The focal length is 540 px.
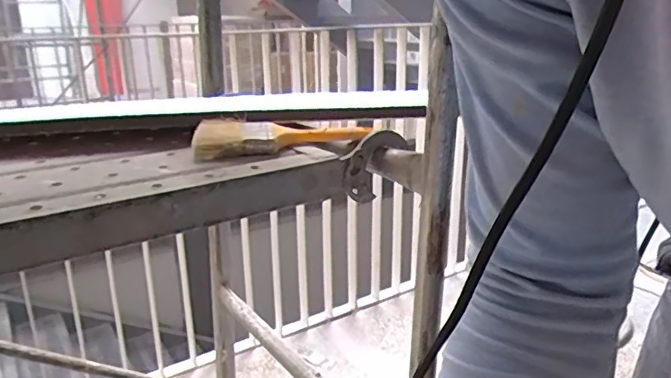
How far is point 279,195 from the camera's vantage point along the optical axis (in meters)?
0.544

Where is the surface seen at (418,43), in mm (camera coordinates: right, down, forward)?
(282, -494, 1838)

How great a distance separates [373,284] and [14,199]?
1555mm

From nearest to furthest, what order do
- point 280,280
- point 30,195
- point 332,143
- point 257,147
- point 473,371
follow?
1. point 473,371
2. point 30,195
3. point 257,147
4. point 332,143
5. point 280,280

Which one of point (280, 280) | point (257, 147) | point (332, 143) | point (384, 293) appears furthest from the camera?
point (384, 293)

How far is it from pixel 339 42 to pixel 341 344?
0.935 metres

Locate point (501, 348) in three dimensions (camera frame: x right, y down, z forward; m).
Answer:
(0.099, 0.095, 0.323)

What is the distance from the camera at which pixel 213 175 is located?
1.745 ft

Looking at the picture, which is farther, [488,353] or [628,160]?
[488,353]

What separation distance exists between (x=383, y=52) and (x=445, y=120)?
1.297 meters

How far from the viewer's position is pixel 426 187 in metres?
0.556

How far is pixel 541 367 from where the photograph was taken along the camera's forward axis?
1.036ft

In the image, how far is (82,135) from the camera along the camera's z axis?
0.647 metres

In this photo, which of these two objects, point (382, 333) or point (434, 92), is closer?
point (434, 92)

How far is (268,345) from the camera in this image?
3.007 ft

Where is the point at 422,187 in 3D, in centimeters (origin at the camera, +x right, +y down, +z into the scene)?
(9.0, -0.1, 56.0)

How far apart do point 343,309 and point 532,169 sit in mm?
1690

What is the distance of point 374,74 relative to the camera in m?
1.772

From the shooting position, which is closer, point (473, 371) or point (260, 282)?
point (473, 371)

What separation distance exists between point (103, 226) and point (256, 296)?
121.5 cm

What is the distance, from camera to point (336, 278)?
6.081 feet

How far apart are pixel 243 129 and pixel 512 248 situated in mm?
402

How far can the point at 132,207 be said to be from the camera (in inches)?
18.51
